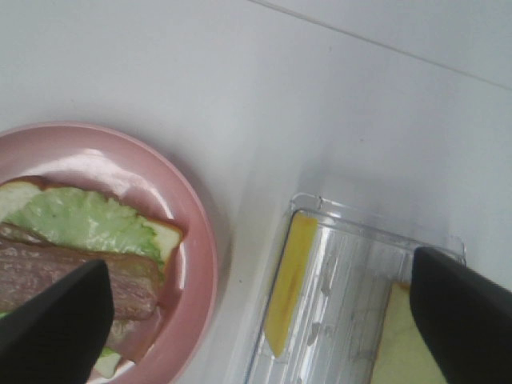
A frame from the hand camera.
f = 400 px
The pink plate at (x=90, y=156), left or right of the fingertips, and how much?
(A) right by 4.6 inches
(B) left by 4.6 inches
(B)

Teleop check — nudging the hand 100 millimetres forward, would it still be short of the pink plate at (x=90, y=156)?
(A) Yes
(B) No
(A)

